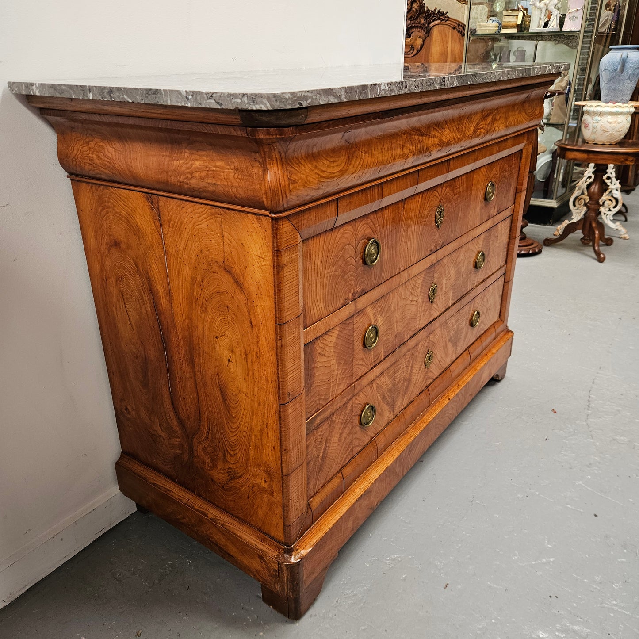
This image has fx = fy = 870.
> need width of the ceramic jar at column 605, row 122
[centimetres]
25.5
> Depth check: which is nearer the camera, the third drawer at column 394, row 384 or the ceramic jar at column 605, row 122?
third drawer
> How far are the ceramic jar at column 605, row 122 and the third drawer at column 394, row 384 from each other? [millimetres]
2643
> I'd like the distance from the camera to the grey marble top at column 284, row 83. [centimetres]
172.7
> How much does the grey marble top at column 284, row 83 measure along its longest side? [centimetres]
110.4
